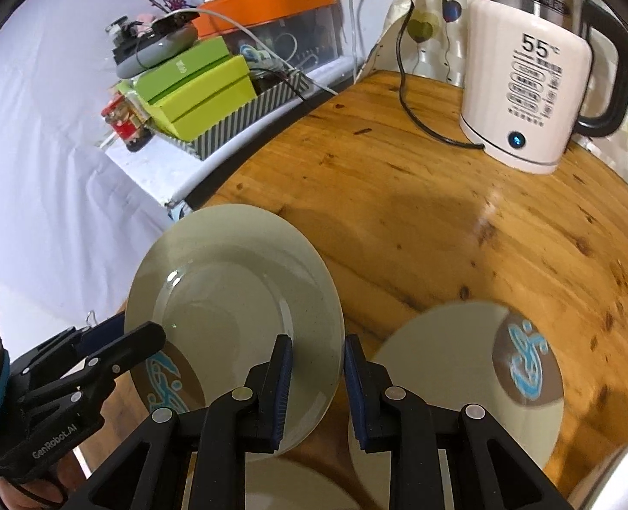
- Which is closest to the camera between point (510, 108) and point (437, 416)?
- Pretty sure it's point (437, 416).
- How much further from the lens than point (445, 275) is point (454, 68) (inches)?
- Around 5.3 inches, I think.
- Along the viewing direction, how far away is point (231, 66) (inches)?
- Somewhere near 12.1 inches.
